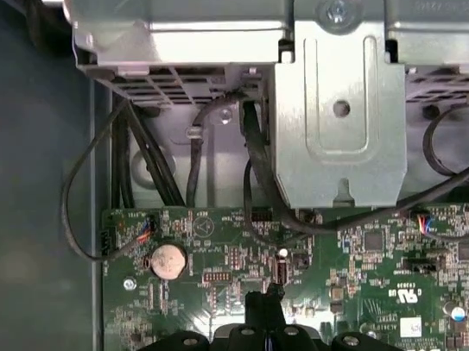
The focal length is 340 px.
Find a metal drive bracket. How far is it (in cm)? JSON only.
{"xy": [339, 124], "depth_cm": 12.4}
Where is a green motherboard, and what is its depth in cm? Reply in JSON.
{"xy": [377, 279], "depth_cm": 20.8}
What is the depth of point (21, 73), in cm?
13.4
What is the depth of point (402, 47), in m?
0.127
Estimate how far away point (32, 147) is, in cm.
14.1
